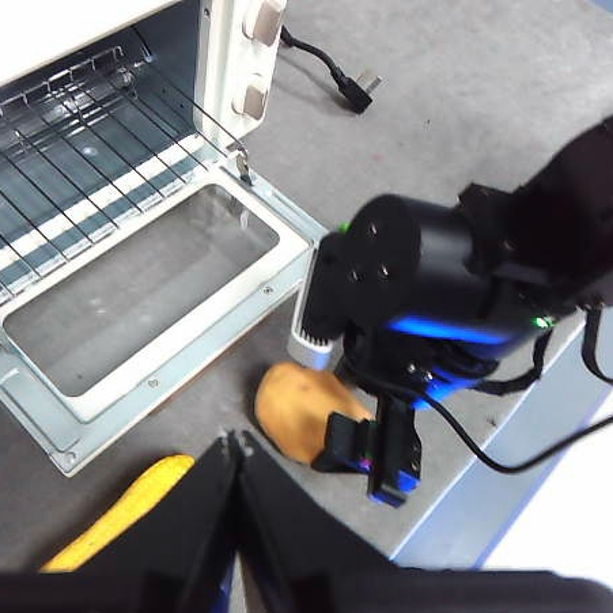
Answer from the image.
- side offset from the gripper to the tan potato located at <296, 397>: 4.4 centimeters to the right
- the tan potato located at <296, 397> forward separation from the gripper tips along the tool axis: 30.0 centimeters
